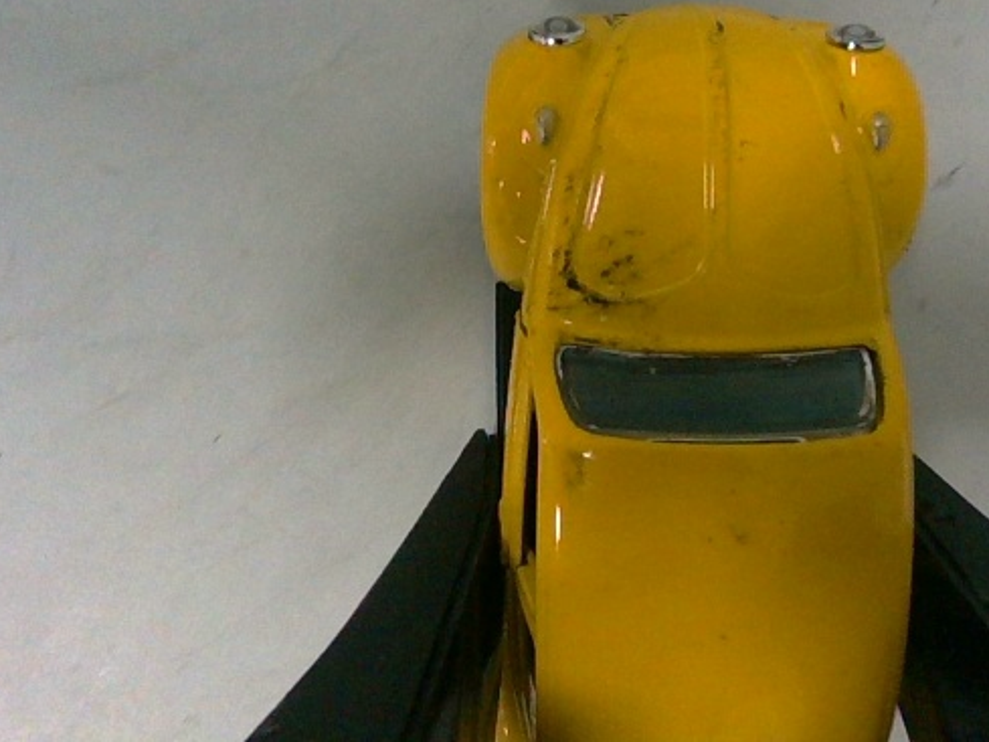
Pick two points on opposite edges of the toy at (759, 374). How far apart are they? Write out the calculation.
Physical span: about 3.7 cm
Edge pixels: (512, 374), (903, 374)
Apparent span = 903 - 512 = 391 px
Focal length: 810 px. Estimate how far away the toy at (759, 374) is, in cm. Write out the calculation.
Depth = focal length * physical span / apparent span = 810 * 3.7 / 391 = 7.7 cm
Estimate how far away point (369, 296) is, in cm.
10.3
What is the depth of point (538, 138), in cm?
7.9
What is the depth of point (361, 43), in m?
0.10
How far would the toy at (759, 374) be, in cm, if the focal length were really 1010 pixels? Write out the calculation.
Depth = focal length * physical span / apparent span = 1010 * 3.7 / 391 = 9.6 cm
